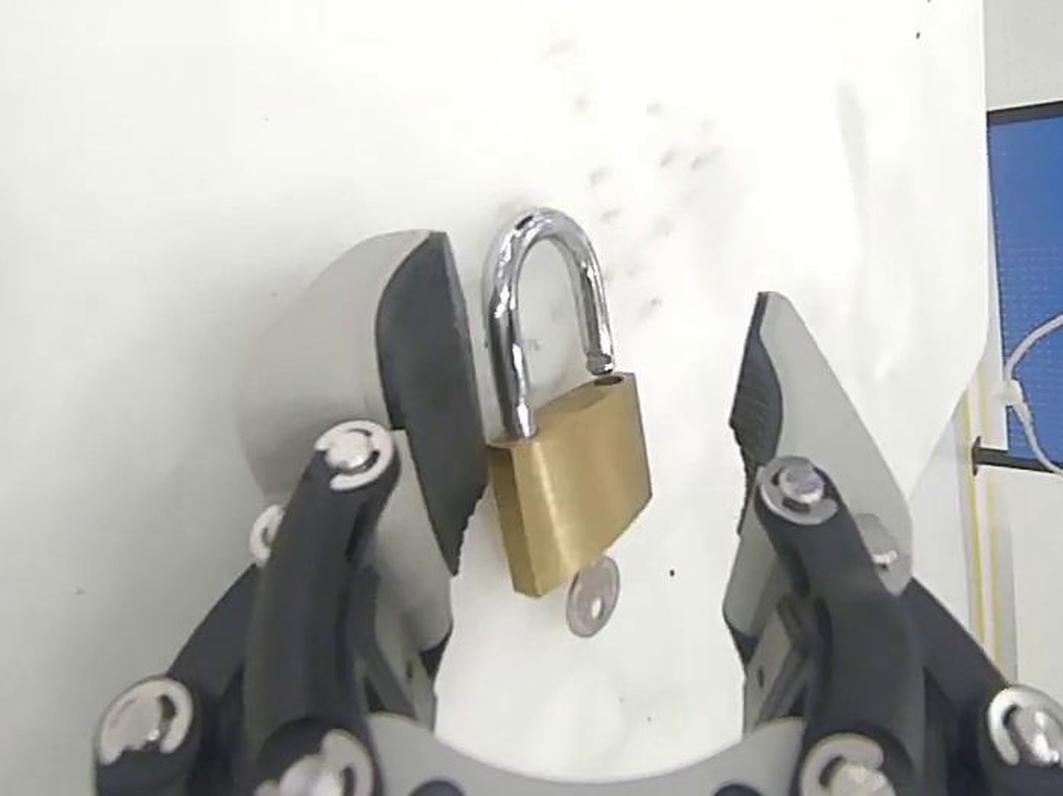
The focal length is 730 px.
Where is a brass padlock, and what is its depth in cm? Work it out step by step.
Pixel: (571, 462)
Edge pixels: (540, 209), (579, 570)
Span in the image = sqrt((579 - 540)^2 + (570 - 209)^2) = 363 px
True span ≈ 7.5 cm
Depth = focal length * true span / span in the image = 730 * 7.5 / 363 = 15.1 cm
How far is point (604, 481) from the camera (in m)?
0.155
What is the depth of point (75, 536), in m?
0.095
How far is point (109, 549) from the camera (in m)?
0.098
